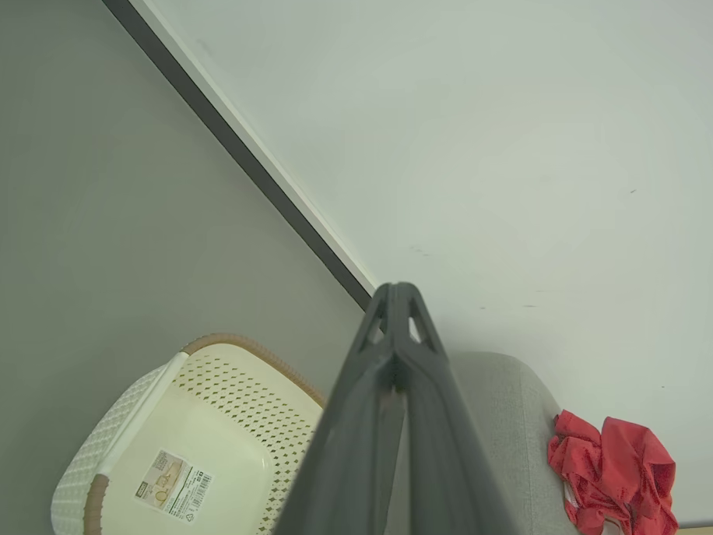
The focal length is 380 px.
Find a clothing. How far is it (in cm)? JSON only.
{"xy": [617, 473], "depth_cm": 54.4}
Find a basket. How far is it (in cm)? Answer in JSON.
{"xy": [205, 420], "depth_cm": 49.6}
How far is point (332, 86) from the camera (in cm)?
57.5
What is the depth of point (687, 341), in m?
0.783
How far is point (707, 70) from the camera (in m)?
0.490
